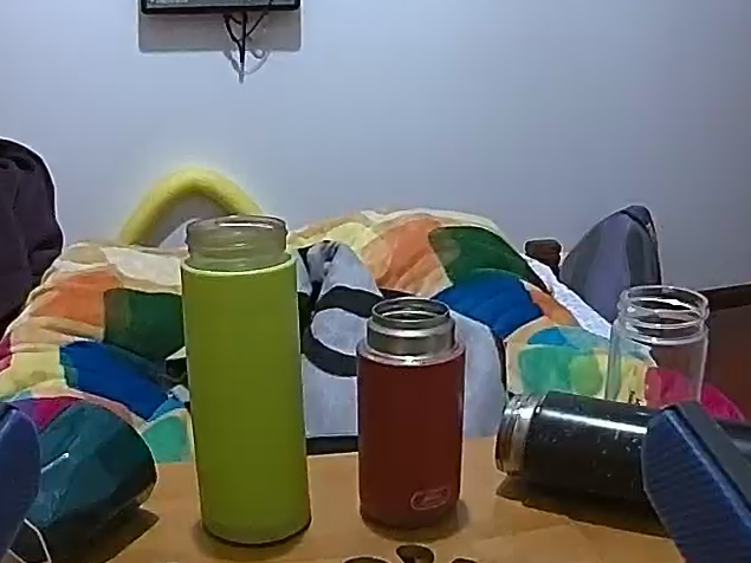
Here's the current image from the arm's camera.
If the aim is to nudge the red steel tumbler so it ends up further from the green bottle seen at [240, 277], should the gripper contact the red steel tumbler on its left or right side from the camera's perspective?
Left
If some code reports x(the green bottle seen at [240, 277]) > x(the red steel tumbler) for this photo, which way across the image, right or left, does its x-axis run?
Left
